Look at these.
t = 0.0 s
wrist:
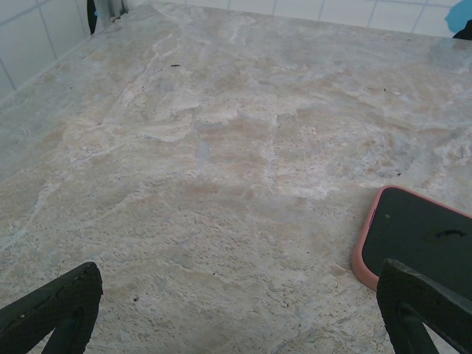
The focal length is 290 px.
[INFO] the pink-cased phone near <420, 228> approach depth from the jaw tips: 0.062 m
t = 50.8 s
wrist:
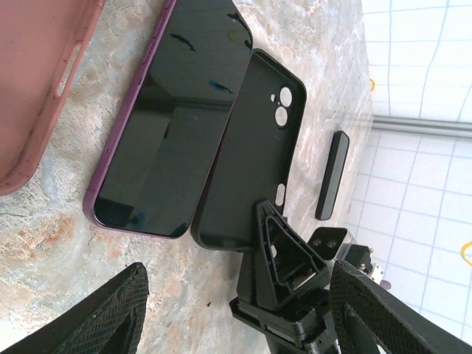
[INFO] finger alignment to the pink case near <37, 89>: 0.073 m left and 0.054 m up
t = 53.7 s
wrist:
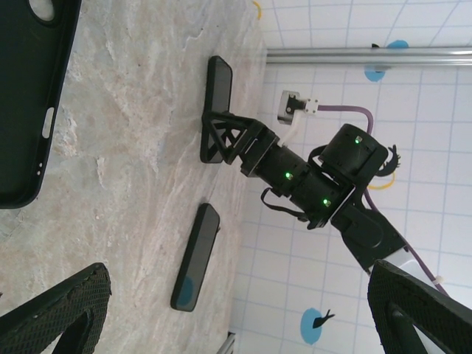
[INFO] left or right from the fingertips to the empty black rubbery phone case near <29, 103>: Left
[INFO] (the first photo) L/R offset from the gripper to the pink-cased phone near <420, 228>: 0.104 m right
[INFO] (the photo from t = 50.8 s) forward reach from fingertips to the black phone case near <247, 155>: 0.140 m
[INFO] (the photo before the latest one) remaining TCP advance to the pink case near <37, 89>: 0.036 m
